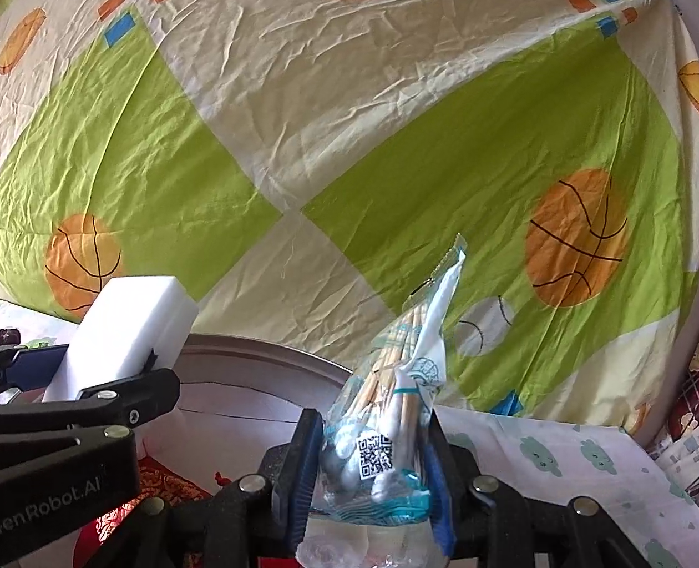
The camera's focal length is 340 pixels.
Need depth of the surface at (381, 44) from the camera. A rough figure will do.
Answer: 10 inches.
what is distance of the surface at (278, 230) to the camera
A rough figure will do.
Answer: 12 inches.
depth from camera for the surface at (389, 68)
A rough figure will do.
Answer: 11 inches.
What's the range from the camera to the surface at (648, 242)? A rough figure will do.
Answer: 11 inches.
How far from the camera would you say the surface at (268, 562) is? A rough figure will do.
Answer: 5 inches.
